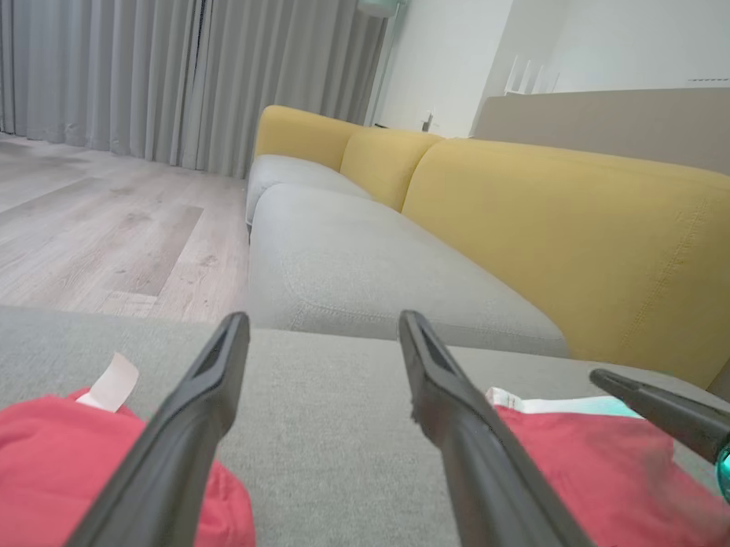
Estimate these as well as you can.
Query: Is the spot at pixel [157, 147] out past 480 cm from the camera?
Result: No.
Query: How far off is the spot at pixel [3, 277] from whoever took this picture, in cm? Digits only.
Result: 95.4
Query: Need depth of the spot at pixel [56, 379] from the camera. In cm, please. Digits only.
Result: 23.6
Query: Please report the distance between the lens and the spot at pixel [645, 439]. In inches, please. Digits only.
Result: 10.8
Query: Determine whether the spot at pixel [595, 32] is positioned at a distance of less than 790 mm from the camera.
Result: No.
